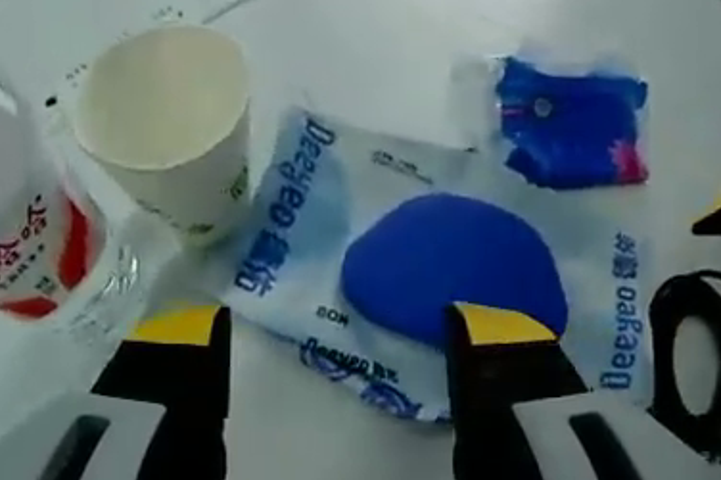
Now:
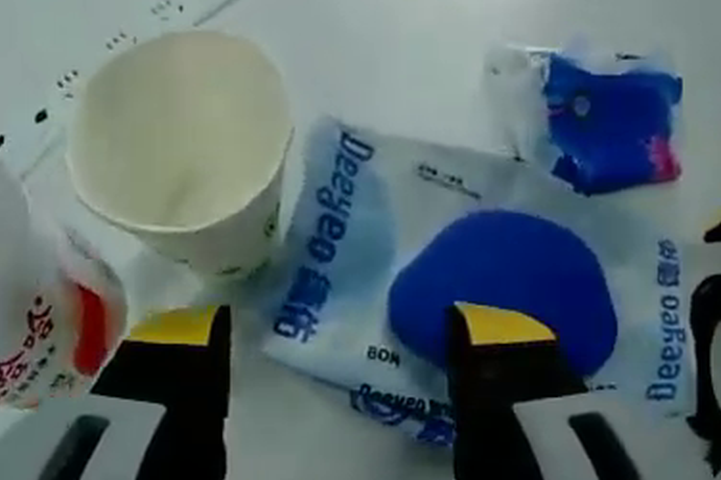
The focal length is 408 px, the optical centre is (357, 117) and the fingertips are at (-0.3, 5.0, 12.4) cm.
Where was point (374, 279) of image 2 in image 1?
[329, 246]
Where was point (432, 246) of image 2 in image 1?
[384, 222]
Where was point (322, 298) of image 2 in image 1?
[280, 259]
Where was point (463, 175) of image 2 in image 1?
[417, 162]
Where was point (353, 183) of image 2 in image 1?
[315, 162]
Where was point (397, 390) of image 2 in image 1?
[342, 348]
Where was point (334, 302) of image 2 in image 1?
[291, 263]
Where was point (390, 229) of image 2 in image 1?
[346, 204]
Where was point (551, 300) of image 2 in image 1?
[500, 283]
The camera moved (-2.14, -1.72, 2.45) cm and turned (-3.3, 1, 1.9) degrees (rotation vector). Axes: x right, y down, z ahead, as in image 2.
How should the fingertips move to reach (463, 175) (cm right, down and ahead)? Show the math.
In image 1: (417, 162)
Lens distortion: small
Corrected for the turn = (417, 162) rotated by (3.3, -1, -1.9) degrees = (411, 136)
Disparity in x = 411 - 463 = -52 px
Pixels from centre = 411 - 357 = 54 px
Depth = (focal length * move right - pixels from centre * move ahead) / disparity = (408 * (-2.14) - 54 * 2.45) / (-52) = (-873.12 - 132.3) / (-52) = -1005.42 / (-52) = 19.3 cm
Right of the camera = (x - centre x) * depth / focal length = (463 - 357) * 19.3 / 408 = 5.0 cm
Down from the camera = (y - centre y) * depth / focal length = (175 - 117) * 19.3 / 408 = 2.7 cm
Offset = (right, down, depth) - fingertips = (5.0, 2.7, 19.3) - (-0.3, 5.0, 12.4) = (5.3, -2.3, 6.9) cm
Between the fingers? no
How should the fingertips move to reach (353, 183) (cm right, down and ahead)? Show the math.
In image 1: (315, 162)
Lens distortion: small
Corrected for the turn = (315, 162) rotated by (3.3, -1, -1.9) degrees = (309, 140)
Disparity in x = 309 - 353 = -44 px
Pixels from centre = 309 - 357 = -48 px
Depth = (focal length * move right - pixels from centre * move ahead) / disparity = (408 * (-2.14) - (-48) * 2.45) / (-44) = (-873.12 - (-117.6)) / (-44) = -755.52 / (-44) = 17.2 cm
Right of the camera = (x - centre x) * depth / focal length = (353 - 357) * 17.2 / 408 = -0.2 cm
Down from the camera = (y - centre y) * depth / focal length = (183 - 117) * 17.2 / 408 = 2.8 cm
Offset = (right, down, depth) - fingertips = (-0.2, 2.8, 17.2) - (-0.3, 5.0, 12.4) = (0.1, -2.2, 4.8) cm
Between the fingers? no
